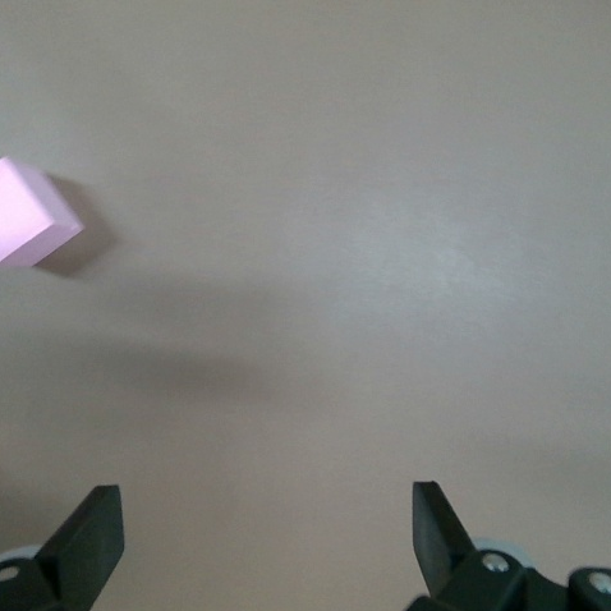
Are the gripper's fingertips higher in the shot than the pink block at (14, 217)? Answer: No.
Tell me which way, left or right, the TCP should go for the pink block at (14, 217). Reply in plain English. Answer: From the hand's current position, the pink block at (14, 217) is to the left.
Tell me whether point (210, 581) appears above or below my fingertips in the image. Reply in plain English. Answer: In the image, point (210, 581) is below the fingertips.
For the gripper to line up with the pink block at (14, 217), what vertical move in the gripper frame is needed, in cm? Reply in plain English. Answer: To line the gripper up with the pink block at (14, 217) in its own frame, it must move 10.4 centimetres up.
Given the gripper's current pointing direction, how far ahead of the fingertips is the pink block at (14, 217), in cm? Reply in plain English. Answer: The remaining forward travel before the fingers are even with the pink block at (14, 217) is 22.9 centimetres.
